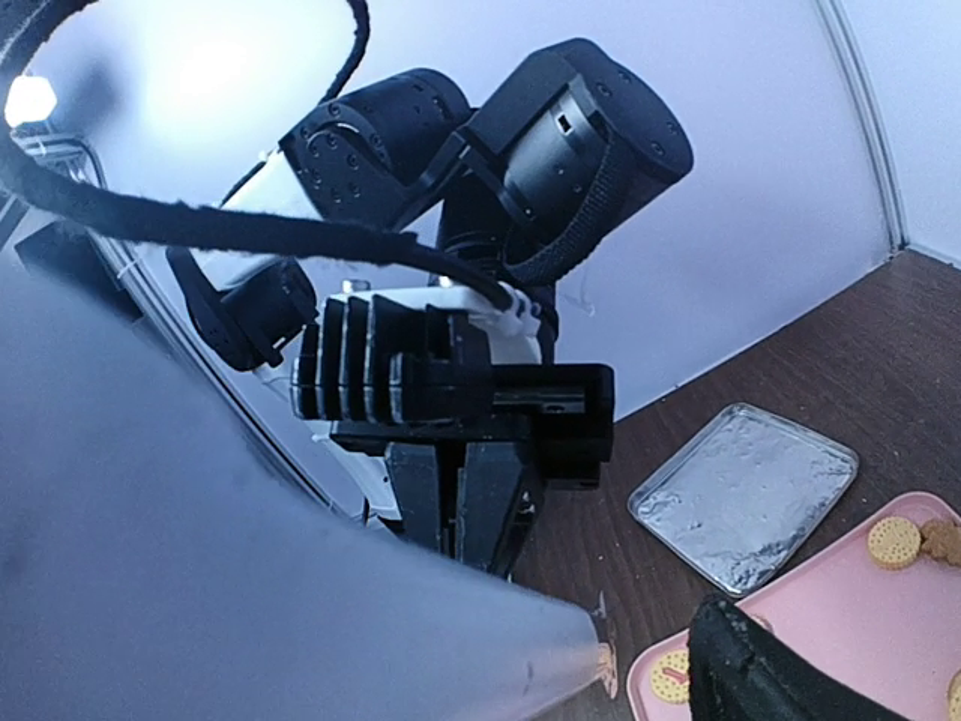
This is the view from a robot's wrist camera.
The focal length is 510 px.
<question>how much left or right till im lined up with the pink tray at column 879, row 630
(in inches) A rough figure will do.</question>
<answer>right by 11 in</answer>
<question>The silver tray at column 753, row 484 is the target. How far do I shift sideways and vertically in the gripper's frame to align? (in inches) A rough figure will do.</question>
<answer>right by 10 in and down by 8 in</answer>
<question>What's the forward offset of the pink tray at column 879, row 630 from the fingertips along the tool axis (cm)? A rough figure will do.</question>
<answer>around 10 cm</answer>
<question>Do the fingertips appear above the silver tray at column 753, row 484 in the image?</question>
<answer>no</answer>
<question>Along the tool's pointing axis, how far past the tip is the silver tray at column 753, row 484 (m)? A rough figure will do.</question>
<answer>around 0.30 m</answer>
